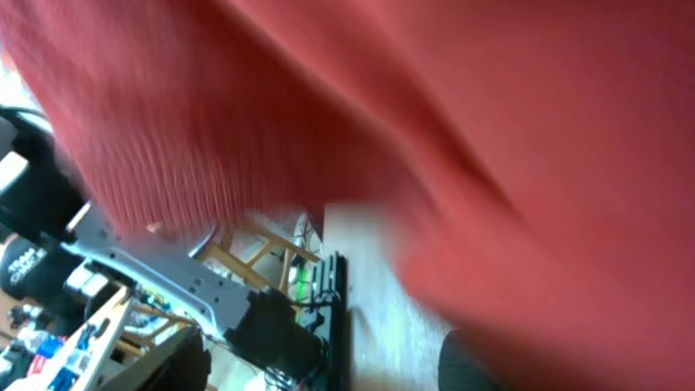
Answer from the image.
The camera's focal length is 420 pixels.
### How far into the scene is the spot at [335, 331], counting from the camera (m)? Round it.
0.58 m.

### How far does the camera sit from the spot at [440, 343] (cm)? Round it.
47 cm.

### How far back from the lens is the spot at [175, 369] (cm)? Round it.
7 cm.

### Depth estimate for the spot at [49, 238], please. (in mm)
353 mm.

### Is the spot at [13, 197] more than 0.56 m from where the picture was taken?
No.

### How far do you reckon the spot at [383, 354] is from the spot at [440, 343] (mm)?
81 mm.

